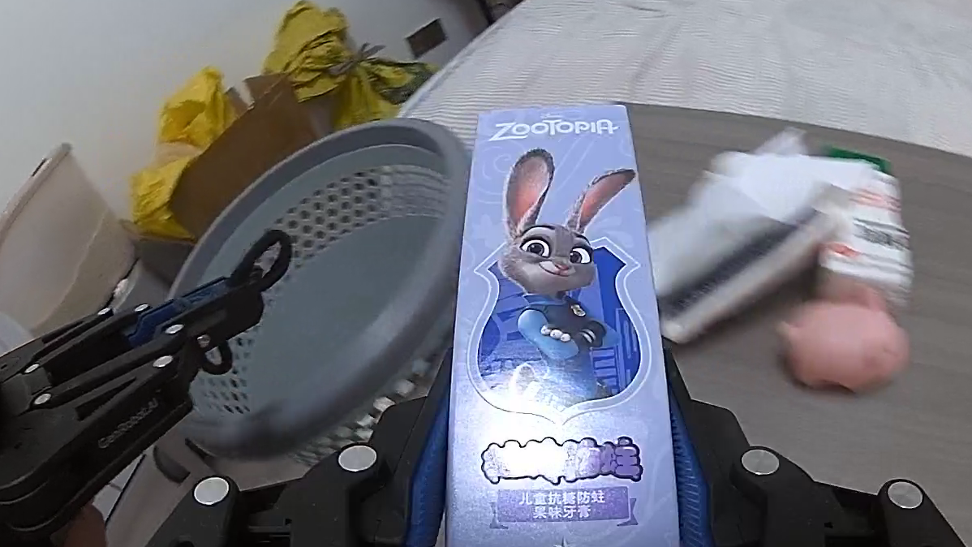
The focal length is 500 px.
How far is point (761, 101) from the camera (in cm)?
45.4
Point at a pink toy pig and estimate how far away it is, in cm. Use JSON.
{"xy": [854, 347], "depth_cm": 15.6}
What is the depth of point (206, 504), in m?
0.058
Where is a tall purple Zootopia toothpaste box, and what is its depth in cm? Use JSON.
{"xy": [561, 479], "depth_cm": 8.5}
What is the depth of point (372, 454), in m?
0.077
